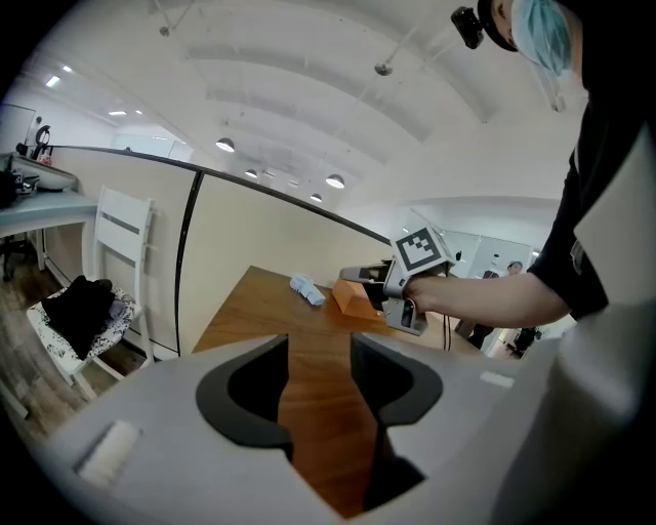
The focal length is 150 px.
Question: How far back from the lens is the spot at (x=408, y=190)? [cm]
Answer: 289.5 centimetres.

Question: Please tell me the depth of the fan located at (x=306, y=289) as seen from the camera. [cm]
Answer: 45.5 centimetres.

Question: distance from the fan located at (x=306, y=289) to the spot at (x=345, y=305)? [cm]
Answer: 12.6 centimetres.

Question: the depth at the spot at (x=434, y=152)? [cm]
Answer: 226.0 centimetres.

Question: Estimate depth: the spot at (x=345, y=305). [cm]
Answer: 45.2 centimetres.

